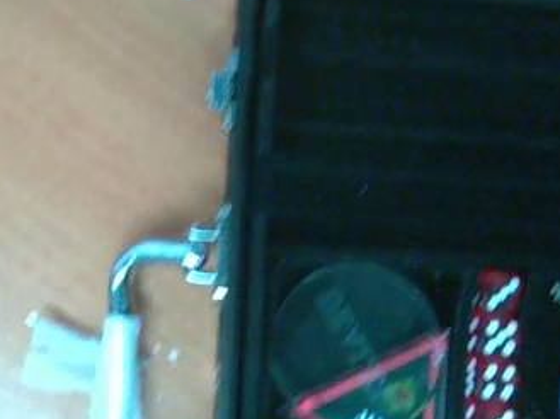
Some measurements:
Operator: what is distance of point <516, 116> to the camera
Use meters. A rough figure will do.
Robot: 0.26 m
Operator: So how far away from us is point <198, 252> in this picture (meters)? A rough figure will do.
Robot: 0.23 m
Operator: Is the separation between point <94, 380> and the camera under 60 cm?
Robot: yes
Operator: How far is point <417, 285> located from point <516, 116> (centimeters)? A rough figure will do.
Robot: 7 cm
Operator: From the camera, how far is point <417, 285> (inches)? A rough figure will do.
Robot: 10 in
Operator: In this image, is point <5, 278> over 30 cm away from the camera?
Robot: no
